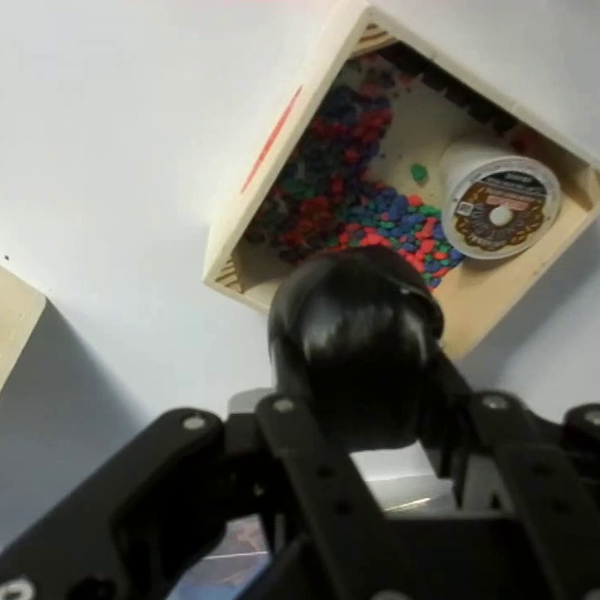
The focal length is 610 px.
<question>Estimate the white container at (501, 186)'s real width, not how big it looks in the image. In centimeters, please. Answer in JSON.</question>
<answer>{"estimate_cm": 4.8}</answer>
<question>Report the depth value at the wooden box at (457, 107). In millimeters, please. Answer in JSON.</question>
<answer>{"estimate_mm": 293}</answer>
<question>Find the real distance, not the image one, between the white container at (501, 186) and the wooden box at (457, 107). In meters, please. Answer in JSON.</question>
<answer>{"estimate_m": 0.054}</answer>
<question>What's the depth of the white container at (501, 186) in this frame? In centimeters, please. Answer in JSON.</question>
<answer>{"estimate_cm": 26.2}</answer>
